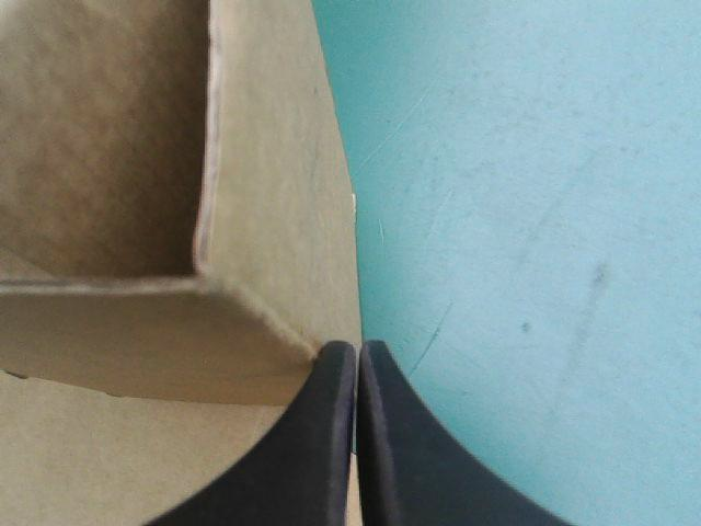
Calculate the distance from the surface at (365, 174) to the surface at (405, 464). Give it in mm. They're about 195 mm apart.
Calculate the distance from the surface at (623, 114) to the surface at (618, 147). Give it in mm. They're about 17 mm apart.
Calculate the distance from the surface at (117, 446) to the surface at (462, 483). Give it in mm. They're about 212 mm apart.
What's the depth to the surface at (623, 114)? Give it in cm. About 24.8 cm.
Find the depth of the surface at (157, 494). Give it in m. Somewhere near 0.227 m.
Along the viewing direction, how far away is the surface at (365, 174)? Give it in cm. That's 25.8 cm.
